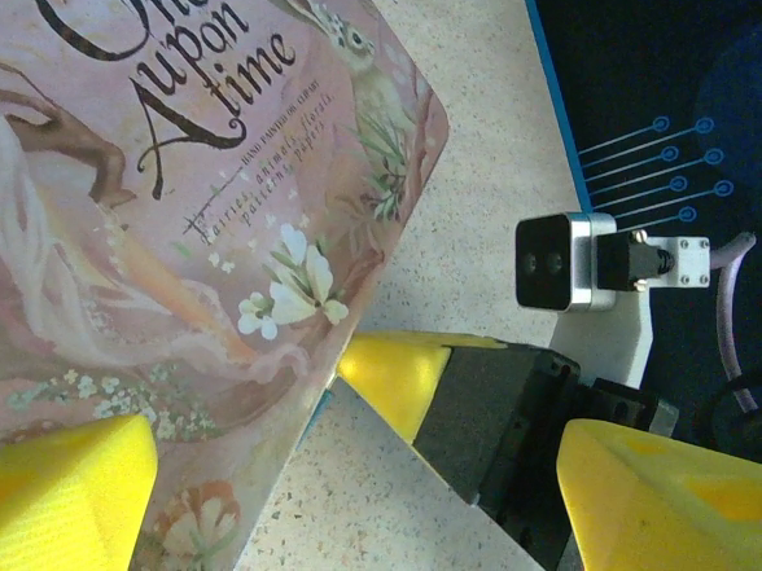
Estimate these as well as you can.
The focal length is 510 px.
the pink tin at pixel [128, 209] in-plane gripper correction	left: 5.1 cm / up: 3.1 cm
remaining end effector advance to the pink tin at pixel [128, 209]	3.8 cm
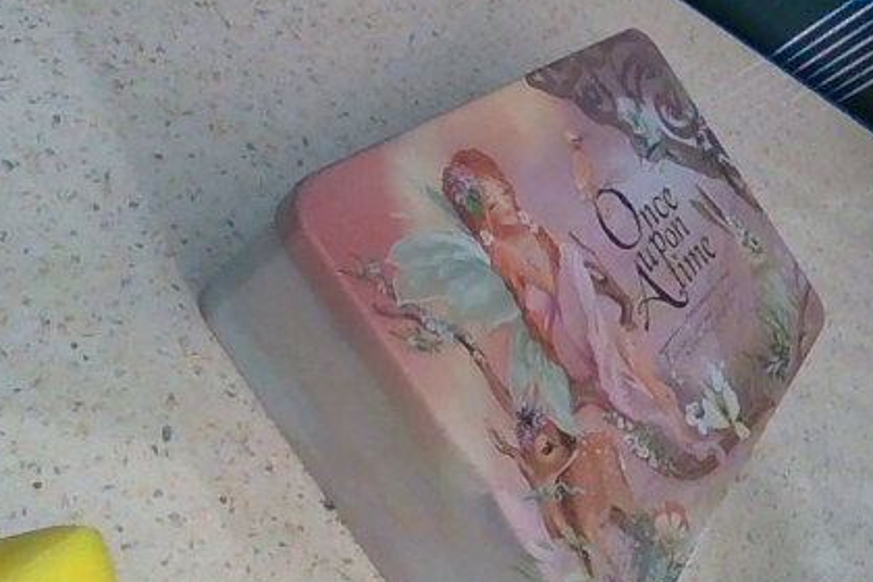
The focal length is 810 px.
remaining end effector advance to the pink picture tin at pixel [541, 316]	17.7 cm
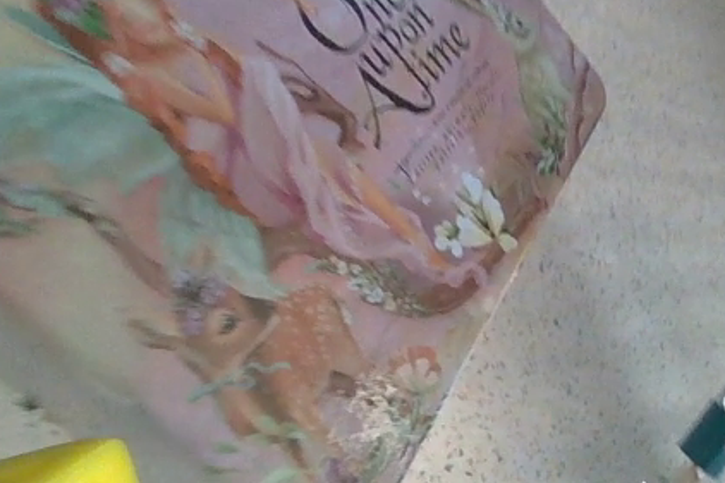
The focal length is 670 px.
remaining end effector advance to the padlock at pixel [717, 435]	12.5 cm
